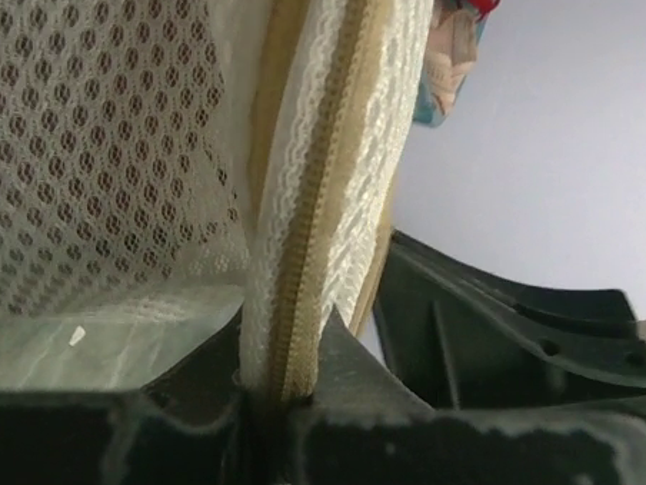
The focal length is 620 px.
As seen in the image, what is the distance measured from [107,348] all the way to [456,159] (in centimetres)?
46.4

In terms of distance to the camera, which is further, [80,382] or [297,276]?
[80,382]

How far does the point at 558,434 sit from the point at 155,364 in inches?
14.61

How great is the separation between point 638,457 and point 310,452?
0.056ft

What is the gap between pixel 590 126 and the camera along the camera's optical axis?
2.034 feet

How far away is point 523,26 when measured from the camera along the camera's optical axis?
621 millimetres

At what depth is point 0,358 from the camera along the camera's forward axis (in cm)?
25.4

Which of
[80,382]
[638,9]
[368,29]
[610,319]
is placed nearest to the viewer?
[368,29]

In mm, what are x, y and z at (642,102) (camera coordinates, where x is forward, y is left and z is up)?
(597, -314, 138)

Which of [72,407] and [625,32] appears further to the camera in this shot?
[625,32]

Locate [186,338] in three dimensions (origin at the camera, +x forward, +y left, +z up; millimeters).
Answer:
(406, 89, -62)

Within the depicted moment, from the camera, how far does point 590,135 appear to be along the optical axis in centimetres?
62.2

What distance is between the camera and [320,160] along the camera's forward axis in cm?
7.2

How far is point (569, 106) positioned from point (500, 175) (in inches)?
3.87

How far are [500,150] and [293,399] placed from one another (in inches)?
24.62

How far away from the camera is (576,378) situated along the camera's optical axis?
23.0 centimetres

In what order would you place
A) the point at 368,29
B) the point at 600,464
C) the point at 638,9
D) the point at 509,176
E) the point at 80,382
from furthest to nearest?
the point at 509,176 > the point at 638,9 > the point at 80,382 > the point at 368,29 > the point at 600,464

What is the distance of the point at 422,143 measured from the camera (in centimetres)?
69.0

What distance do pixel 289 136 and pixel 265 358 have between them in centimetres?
2.9

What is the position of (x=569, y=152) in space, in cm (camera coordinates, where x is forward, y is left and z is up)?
(63.3, -25.5, 9.4)

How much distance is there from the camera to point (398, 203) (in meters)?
0.72

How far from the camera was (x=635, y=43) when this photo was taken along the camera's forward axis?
1.928ft

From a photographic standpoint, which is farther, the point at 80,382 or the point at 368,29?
the point at 80,382
